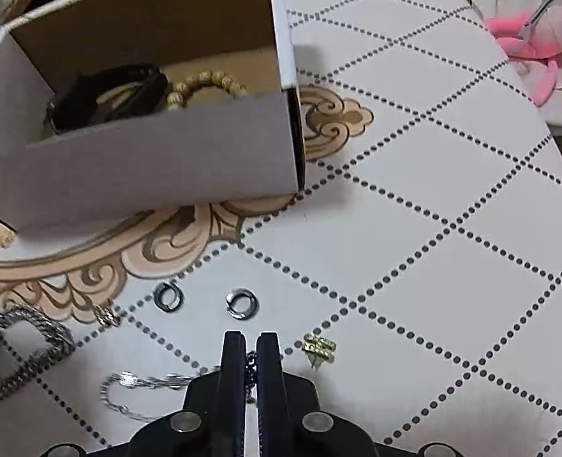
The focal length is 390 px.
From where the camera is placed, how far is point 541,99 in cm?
49.5

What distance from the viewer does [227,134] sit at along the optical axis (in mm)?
145

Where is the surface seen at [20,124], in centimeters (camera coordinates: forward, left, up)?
(20.5, 16.4, 6.8)

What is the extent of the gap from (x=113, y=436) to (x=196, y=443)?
11.1 cm

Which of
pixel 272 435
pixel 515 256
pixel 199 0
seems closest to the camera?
pixel 272 435

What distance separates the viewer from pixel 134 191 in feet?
0.57

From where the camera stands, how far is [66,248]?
0.19 m

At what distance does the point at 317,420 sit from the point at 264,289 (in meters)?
0.10

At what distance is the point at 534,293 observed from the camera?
0.16 metres

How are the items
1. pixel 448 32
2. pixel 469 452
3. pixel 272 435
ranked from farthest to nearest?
pixel 448 32
pixel 469 452
pixel 272 435

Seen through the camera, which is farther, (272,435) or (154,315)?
(154,315)

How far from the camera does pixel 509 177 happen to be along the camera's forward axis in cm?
18.2

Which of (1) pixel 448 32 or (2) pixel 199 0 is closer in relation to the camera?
(2) pixel 199 0

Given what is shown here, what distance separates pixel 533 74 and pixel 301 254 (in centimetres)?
63.1

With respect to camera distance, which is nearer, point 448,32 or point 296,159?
point 296,159

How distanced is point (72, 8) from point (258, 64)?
12.2cm

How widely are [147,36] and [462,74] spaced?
0.650 ft

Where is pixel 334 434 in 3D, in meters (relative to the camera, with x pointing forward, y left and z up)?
(0.068, -0.011, -0.039)

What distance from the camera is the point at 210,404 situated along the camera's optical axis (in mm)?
79

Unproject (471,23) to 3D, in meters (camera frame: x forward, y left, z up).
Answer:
(0.236, -0.142, 0.150)

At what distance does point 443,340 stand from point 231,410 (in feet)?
0.37

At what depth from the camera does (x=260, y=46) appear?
0.770 ft

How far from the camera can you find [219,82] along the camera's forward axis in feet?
0.72
